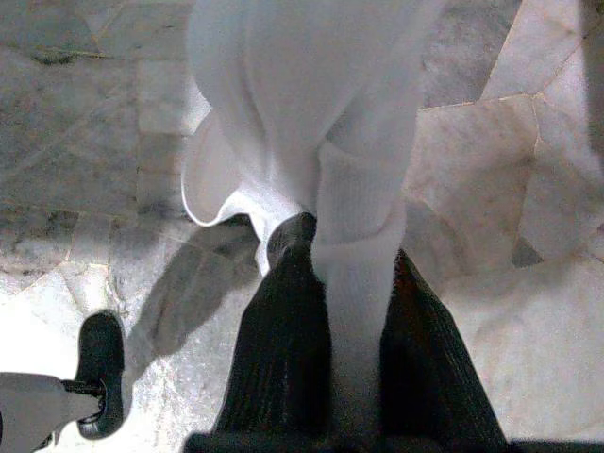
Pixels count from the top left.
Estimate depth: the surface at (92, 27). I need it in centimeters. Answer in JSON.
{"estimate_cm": 71.4}
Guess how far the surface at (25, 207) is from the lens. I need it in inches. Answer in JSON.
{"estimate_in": 25.6}
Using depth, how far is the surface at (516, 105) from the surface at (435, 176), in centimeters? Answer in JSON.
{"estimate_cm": 20.8}
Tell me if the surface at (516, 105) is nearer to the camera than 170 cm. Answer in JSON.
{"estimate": true}
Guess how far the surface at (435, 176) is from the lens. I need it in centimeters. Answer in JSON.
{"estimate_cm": 67.2}
